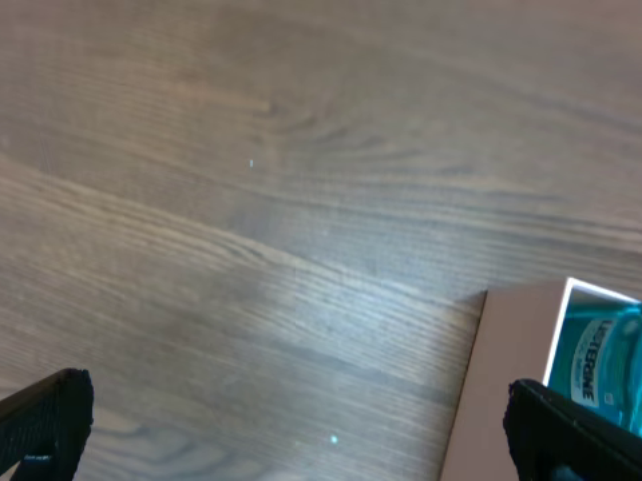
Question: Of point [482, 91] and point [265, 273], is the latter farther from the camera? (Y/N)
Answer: N

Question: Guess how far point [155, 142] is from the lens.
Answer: Approximately 35.9cm

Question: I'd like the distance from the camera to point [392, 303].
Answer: Approximately 35.6cm

